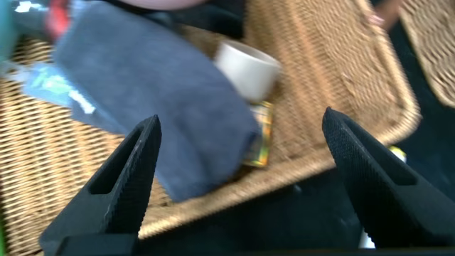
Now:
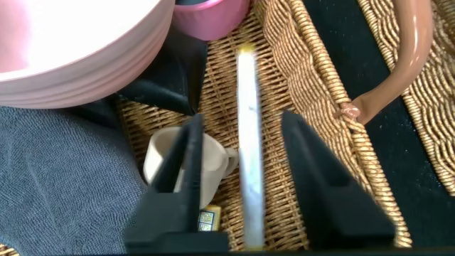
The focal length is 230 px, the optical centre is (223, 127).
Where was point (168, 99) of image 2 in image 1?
[225, 19]
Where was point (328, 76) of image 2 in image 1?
out of view
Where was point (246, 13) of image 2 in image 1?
out of view
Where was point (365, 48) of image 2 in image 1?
out of view
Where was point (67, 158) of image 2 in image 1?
[164, 50]
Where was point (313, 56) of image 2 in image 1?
out of view
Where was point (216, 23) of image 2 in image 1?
out of view
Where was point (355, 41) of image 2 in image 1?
out of view
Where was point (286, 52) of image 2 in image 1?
out of view
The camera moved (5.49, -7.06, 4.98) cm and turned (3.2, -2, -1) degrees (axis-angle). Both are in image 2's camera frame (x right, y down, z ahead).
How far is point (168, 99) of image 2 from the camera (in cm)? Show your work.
In image 1: (225, 19)
Lens distortion: small
Without the rotation = (225, 19) rotated by (-3.2, 2, 1) degrees = (235, 34)
Parallax in x = 235 - 168 = 67 px
Pixels from centre = 235 - 223 = 12 px
Depth = (focal length · move right - pixels from centre · move ahead) / parallax = (230 · 5.49 - 12 · 4.98) / 67 = (1262.7 - 59.76) / 67 = 1202.94 / 67 = 18.0 cm
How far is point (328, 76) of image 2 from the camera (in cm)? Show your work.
In image 1: out of view, so can't triangulate
Estimated depth ≈ 15.4 cm
